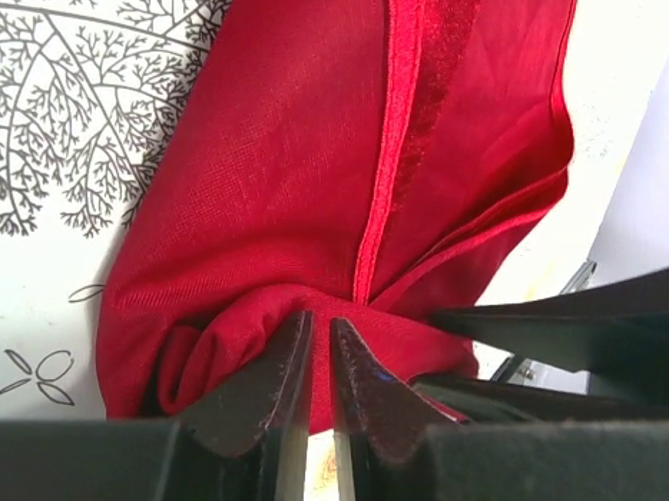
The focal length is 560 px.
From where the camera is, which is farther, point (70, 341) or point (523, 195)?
point (523, 195)

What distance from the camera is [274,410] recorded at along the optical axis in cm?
8.3

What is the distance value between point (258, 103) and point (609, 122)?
400 mm

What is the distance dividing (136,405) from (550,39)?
0.677ft

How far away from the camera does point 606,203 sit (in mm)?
591

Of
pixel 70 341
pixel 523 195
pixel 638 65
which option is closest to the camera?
pixel 70 341

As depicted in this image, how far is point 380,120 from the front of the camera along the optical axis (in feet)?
0.47

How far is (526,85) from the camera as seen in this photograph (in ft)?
0.75

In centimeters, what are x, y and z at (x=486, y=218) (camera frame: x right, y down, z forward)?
(6.5, -1.4, 24.2)

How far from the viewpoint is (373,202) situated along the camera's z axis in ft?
0.52

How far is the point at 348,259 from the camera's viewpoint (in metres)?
0.16

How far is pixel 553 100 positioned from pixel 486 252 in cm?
7.7

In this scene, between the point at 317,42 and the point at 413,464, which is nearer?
the point at 413,464

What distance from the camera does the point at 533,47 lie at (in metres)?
0.22

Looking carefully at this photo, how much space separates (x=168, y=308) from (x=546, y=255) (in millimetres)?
388

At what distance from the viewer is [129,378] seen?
111mm

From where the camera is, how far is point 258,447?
2.55 inches

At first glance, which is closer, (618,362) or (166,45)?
(166,45)

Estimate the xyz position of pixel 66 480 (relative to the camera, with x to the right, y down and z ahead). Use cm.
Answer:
(-1.5, 1.3, 3.1)

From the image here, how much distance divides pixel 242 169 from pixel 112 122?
0.092ft

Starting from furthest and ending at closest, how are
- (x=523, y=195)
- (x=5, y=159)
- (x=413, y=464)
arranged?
(x=523, y=195) > (x=5, y=159) > (x=413, y=464)

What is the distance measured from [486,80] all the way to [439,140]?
1.29 inches

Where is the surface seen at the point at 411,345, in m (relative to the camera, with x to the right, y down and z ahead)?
(0.027, 0.034, 0.200)
